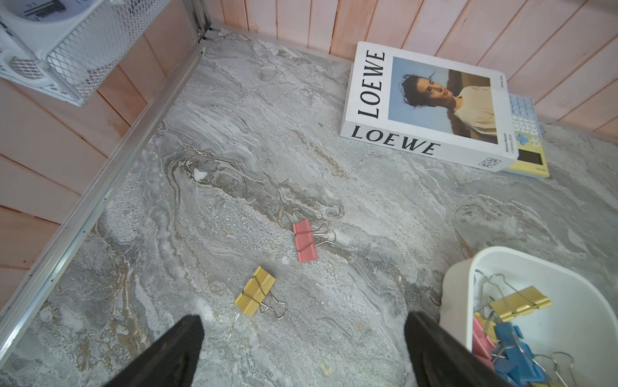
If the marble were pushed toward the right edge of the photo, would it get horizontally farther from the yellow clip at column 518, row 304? No.
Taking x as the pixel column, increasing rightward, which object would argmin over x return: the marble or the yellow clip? The marble.
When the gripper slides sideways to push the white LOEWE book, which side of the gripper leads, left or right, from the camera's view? Right.
